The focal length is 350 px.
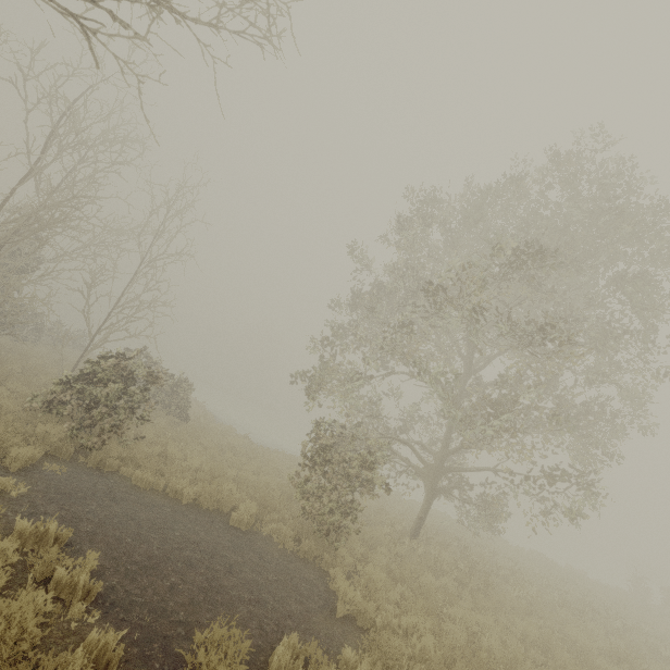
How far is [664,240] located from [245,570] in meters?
14.2

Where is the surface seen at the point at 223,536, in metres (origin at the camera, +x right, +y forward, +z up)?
(-2.53, 7.91, -4.61)

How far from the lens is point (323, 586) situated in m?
7.49

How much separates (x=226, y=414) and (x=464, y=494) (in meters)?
23.0

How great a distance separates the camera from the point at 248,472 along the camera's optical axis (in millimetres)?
12847

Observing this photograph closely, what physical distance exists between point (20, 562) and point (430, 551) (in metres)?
11.4

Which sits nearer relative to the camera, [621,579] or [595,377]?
[595,377]

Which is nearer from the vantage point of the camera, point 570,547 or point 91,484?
point 91,484

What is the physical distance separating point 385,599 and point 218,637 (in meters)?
5.23

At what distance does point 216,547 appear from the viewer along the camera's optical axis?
7.30m

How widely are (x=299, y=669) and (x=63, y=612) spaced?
9.74 feet

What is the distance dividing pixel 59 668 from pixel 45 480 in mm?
5188

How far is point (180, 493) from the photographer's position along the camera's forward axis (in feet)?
29.4

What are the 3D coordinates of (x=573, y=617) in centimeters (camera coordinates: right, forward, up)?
(749, 1072, -887)

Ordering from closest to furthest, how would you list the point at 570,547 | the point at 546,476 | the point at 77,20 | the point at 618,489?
the point at 77,20 < the point at 546,476 < the point at 570,547 < the point at 618,489

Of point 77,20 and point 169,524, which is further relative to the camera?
point 169,524

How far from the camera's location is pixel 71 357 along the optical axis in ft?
74.5

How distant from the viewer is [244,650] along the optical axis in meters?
3.96

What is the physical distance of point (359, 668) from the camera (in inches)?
188

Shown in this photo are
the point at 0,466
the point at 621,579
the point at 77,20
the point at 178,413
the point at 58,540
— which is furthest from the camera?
the point at 621,579

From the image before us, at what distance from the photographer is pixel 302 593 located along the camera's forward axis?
22.6 ft
